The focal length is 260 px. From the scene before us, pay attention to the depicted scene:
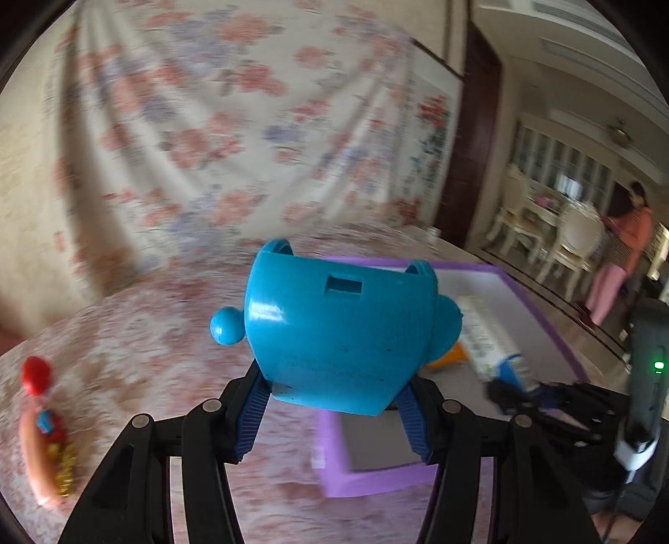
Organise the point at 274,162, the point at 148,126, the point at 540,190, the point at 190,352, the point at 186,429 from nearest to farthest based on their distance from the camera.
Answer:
1. the point at 186,429
2. the point at 190,352
3. the point at 148,126
4. the point at 274,162
5. the point at 540,190

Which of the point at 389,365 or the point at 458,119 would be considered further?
the point at 458,119

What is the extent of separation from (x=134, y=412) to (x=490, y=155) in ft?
9.39

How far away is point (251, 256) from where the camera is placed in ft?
1.67

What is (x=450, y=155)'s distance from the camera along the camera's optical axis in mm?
1377

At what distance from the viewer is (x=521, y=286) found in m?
2.17

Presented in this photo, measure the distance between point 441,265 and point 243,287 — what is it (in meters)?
0.32

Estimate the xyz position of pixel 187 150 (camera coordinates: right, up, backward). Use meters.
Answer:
(-0.349, 0.339, -0.496)

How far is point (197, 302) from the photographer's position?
0.38 m

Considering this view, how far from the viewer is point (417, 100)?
0.94 meters

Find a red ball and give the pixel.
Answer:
(36, 373)

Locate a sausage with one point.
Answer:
[40, 456]

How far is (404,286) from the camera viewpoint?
0.07 metres

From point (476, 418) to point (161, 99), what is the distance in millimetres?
715

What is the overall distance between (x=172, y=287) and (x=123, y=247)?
11.64 inches

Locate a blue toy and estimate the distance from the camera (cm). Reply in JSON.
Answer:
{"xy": [343, 331], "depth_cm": 7.1}

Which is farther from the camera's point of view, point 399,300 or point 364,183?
point 364,183

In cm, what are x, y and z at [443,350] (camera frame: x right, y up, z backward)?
(4.0, -2.1, -8.2)

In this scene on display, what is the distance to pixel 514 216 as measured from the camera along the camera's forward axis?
2.35 metres

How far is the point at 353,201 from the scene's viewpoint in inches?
38.21
